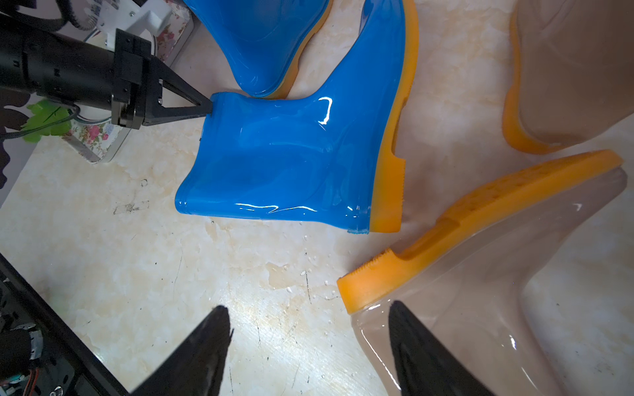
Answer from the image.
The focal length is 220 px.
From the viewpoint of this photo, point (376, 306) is 19.4 cm away.
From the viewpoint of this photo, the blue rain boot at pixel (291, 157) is 25.5 cm away.
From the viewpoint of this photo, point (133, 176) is 36.1 cm away.
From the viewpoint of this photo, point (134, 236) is 33.8 cm away.
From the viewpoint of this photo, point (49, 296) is 35.3 cm away.
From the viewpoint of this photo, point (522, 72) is 22.5 cm away.
